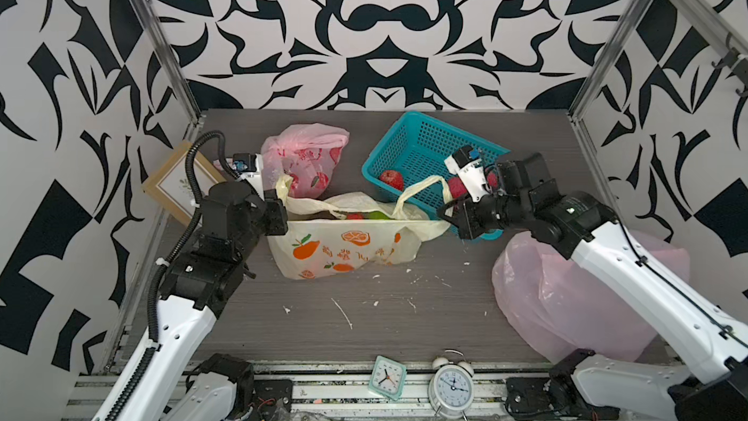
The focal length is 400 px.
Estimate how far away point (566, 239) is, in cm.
52.5
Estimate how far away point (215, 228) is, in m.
0.540
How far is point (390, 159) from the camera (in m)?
1.065
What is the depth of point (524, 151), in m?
0.585
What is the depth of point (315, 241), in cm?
76.5
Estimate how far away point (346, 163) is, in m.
1.058
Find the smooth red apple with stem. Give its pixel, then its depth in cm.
(389, 177), 100.9 cm
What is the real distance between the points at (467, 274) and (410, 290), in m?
0.140
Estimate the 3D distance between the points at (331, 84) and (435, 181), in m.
0.585
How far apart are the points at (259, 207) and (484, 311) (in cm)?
53.2
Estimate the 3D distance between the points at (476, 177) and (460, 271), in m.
0.329
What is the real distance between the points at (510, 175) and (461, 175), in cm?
10.6
